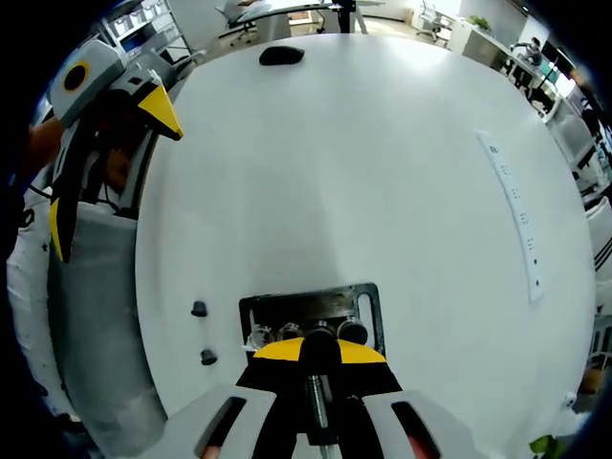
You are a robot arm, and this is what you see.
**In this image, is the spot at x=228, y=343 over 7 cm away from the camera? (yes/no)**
yes

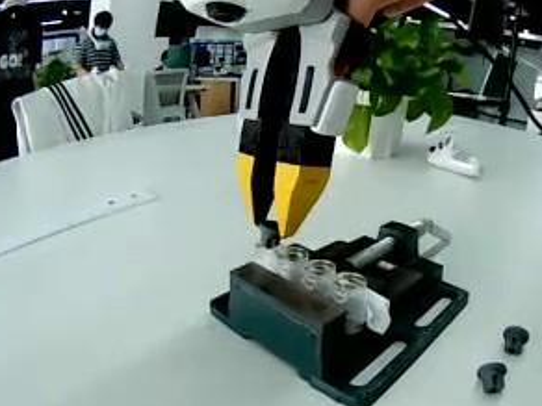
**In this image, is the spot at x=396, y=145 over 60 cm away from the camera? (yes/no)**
yes

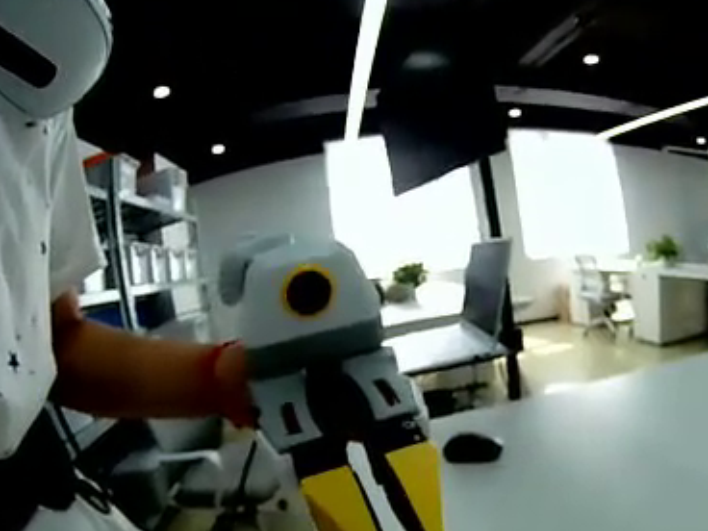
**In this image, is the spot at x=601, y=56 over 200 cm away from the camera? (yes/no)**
yes

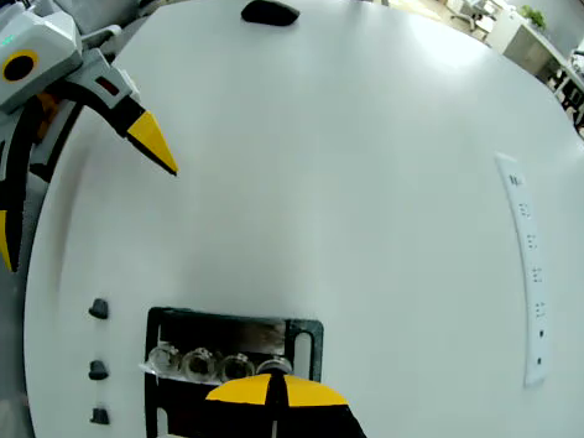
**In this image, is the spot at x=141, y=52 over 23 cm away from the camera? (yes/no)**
yes

